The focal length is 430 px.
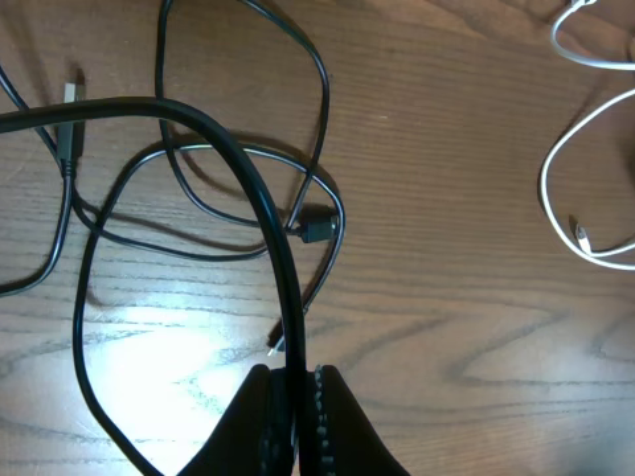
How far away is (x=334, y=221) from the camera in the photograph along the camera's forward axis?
0.251m

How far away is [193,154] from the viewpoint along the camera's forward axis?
21.6cm

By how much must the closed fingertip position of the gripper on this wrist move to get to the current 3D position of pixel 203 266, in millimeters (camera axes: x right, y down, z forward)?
(-57, -18, 139)

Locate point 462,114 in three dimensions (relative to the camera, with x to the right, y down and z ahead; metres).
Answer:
(0.087, -0.075, 0.264)

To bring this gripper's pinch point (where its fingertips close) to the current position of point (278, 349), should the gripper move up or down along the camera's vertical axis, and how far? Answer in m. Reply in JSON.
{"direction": "down", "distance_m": 0.035}

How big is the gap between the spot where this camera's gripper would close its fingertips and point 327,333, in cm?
18.0

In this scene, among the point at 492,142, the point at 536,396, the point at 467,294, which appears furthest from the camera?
the point at 536,396

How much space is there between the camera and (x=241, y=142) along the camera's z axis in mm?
223

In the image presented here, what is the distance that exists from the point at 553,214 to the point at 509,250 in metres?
0.042

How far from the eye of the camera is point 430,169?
0.267 m

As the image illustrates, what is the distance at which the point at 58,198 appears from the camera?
20.0cm

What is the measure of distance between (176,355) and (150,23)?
17.3 centimetres

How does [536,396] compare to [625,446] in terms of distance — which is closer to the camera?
[536,396]

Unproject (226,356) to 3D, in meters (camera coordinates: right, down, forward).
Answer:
(-0.054, 0.070, 0.253)

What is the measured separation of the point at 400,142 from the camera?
10.02 inches

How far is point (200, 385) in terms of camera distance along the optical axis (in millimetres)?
252

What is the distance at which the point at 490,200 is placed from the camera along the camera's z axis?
289 millimetres

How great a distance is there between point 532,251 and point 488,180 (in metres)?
0.071

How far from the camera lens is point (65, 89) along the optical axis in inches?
7.44

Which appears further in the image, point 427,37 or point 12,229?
point 427,37

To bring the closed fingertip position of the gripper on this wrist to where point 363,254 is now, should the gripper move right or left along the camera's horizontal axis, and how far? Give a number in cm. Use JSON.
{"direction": "right", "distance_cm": 3.3}

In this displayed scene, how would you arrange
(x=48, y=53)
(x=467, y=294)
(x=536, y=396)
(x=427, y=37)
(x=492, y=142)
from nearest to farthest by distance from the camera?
(x=48, y=53) → (x=427, y=37) → (x=492, y=142) → (x=467, y=294) → (x=536, y=396)

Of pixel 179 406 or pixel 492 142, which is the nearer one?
pixel 179 406

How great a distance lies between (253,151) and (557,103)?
0.205m

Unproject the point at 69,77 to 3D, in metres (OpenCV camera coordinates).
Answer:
(-0.113, -0.073, 0.188)

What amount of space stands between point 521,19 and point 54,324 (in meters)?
0.315

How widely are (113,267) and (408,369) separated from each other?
0.205 metres
